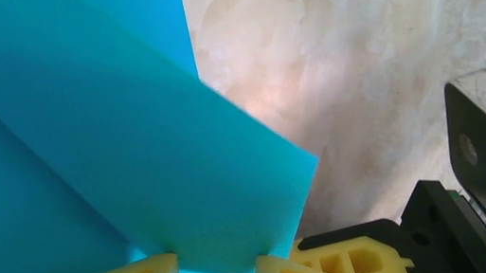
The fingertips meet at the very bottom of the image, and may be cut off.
Q1. How far must you still advance to be level with the blue paper at pixel [198, 184] (millimeters)? Just the number.
A1. 8

Q2. Looking through the gripper camera, what's the vertical distance between the gripper's aim line and the blue paper at pixel [198, 184] (millimeters)? Just the number. Use signs: + is down.
A2. -21

Q3. Lateral shift needed to align the end effector with the blue paper at pixel [198, 184] (millimeters)? Just the number. Use signs: + is right.
A3. -5

